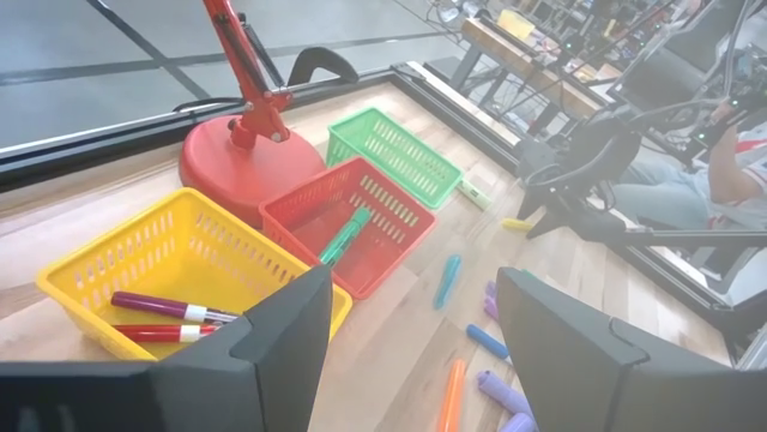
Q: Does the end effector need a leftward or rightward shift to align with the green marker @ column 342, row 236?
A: left
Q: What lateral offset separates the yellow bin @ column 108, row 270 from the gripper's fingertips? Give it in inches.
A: 7.5 left
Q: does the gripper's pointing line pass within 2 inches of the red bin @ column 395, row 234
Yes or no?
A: no
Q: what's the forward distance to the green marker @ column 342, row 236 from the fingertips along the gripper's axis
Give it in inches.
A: 10.1
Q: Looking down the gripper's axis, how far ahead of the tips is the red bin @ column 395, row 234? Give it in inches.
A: 11.7
